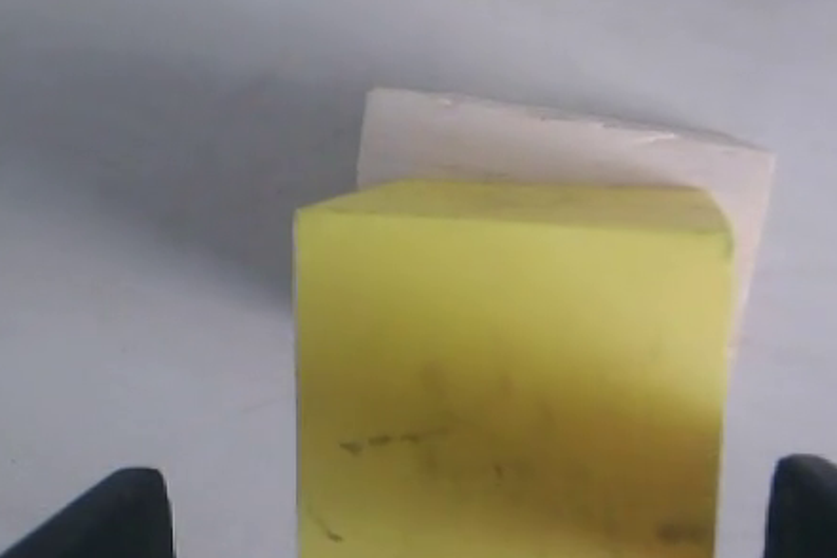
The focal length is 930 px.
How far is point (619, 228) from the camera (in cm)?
12.5
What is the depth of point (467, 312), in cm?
12.8
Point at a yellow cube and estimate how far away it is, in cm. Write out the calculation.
Pixel: (513, 344)
Endpoints: (299, 410), (722, 421)
Size in pixels = sqrt((722 - 299)^2 + (421 - 410)^2) = 423 px
Real size: about 5.9 cm
Distance = focal length * real size / size in pixels = 930 * 5.9 / 423 = 13.0 cm
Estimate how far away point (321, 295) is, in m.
0.133
